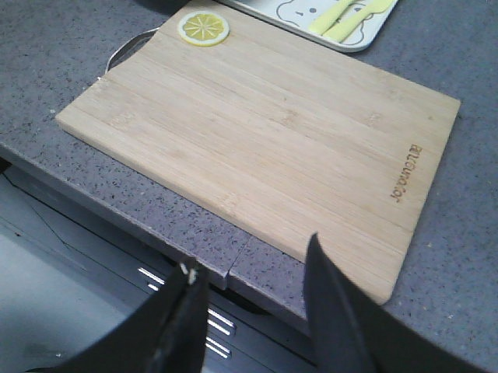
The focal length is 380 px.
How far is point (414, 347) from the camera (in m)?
0.066
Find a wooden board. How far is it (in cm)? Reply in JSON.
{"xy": [272, 132], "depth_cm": 36.6}
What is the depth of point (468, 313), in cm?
30.0
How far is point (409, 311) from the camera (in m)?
0.298
